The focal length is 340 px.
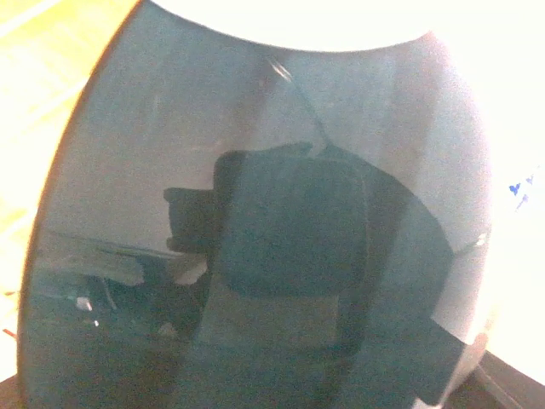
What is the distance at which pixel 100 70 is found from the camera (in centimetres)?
15.4

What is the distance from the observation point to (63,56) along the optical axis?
0.15 metres

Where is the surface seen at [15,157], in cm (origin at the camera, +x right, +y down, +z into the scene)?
(-11.1, -1.9, 14.4)

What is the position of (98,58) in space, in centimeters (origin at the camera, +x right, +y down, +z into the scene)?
(-7.9, -6.6, 15.3)

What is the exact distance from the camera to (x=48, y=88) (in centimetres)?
14.5

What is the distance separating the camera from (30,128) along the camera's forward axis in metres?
0.14

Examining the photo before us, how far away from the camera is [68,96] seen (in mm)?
149

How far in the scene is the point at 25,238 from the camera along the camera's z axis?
0.15 meters

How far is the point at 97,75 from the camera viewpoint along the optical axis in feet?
0.50

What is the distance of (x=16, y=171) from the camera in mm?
145

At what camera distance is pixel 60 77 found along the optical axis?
5.79 inches
